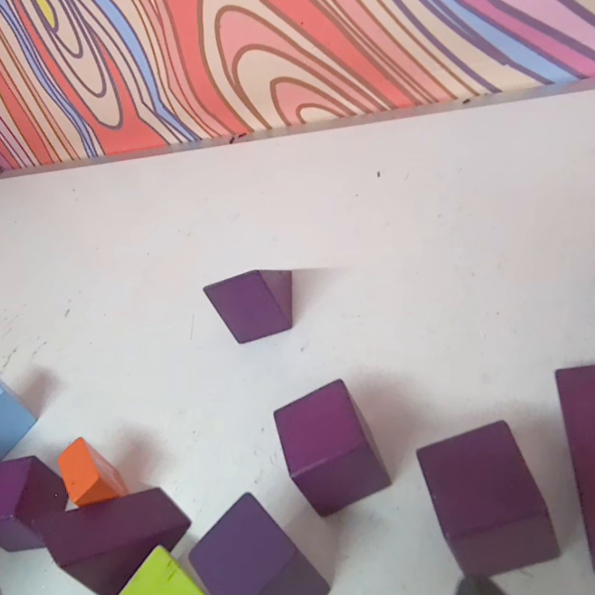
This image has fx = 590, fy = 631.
- If you faced the camera, which of your ears, left or right, would be nearer to the purple cube seen at 484,492?
- Left.
- In a vertically flipped version of this photo, is the purple cube seen at 484,492 on the right or left?
- Right.
